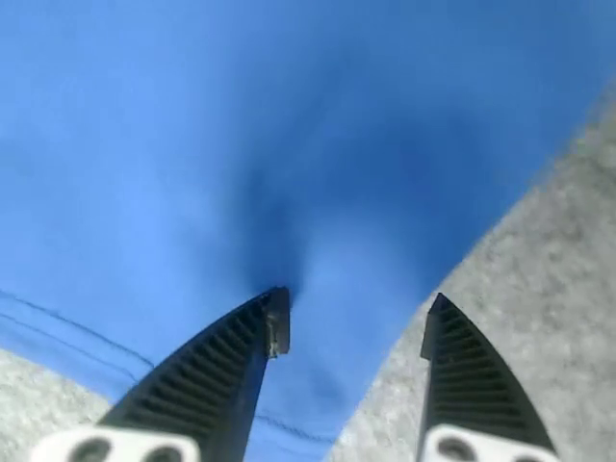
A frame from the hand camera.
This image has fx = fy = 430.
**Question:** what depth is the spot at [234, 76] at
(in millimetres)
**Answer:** 122 millimetres

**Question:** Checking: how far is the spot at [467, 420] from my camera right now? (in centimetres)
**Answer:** 8.2 centimetres

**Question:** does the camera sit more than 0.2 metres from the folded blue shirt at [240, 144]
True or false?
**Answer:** false

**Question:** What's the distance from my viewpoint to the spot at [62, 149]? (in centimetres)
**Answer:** 13.4 centimetres

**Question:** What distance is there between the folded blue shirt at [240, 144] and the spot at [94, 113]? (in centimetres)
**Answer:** 4.4 centimetres

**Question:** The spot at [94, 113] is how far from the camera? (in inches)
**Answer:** 5.1 inches

